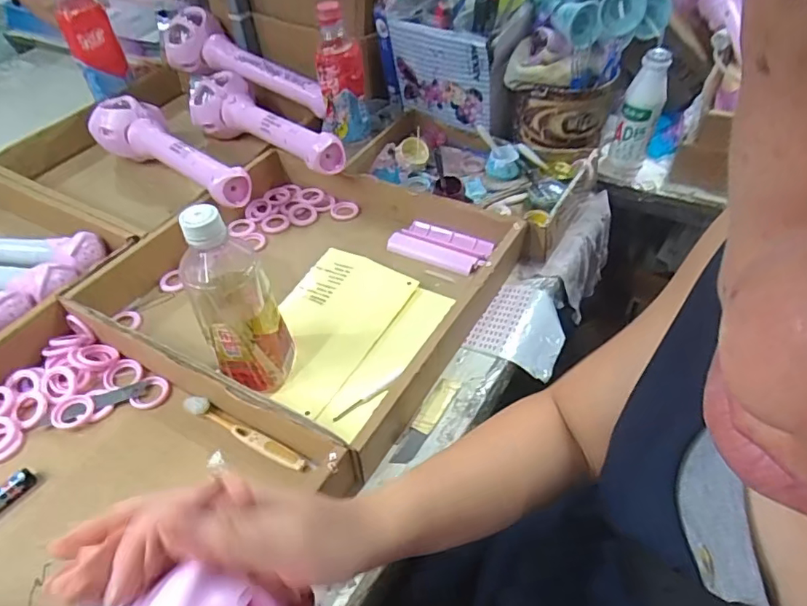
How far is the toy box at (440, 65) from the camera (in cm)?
72.8
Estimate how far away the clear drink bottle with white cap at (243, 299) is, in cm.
47.2
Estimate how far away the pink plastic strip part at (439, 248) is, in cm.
64.7
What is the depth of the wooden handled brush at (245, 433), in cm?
48.1
